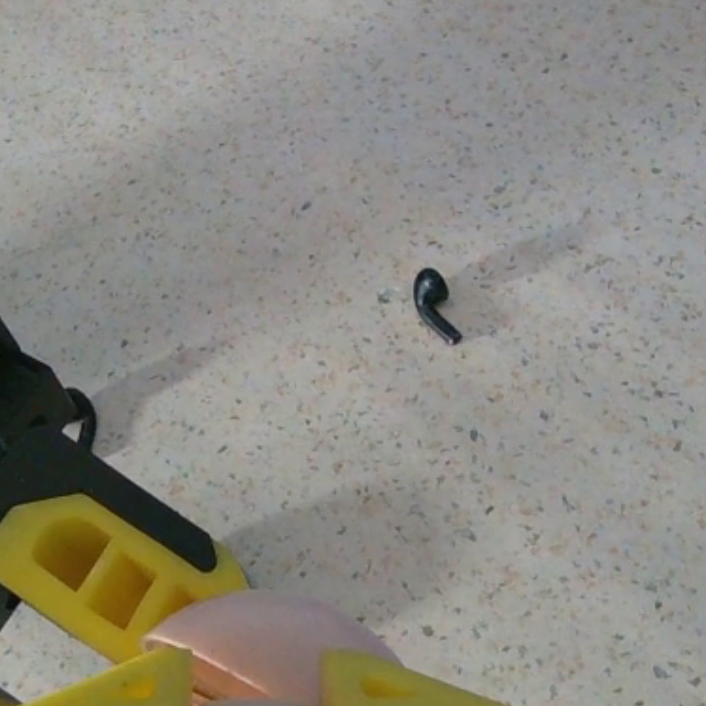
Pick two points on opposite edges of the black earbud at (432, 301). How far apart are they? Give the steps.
True span ≈ 2.8 cm
Edge pixels: (424, 271), (443, 338)
Span in pixels = √((443 - 424)² + (338 - 271)²) = 70 px
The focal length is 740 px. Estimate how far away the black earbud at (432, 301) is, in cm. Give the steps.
Depth = focal length · true span / span in pixels = 740 · 2.8 / 70 = 29.6 cm
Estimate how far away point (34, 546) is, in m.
0.119
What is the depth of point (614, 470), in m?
0.258
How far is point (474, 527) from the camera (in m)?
0.261
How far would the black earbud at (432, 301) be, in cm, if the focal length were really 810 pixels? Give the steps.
Depth = focal length · true span / span in pixels = 810 · 2.8 / 70 = 32.4 cm
